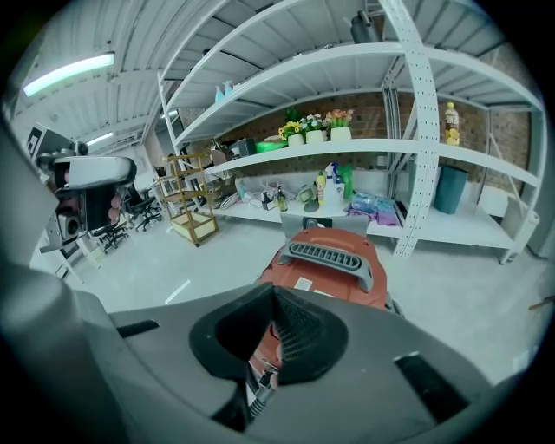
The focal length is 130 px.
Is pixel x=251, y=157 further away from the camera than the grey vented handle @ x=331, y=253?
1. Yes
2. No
1.
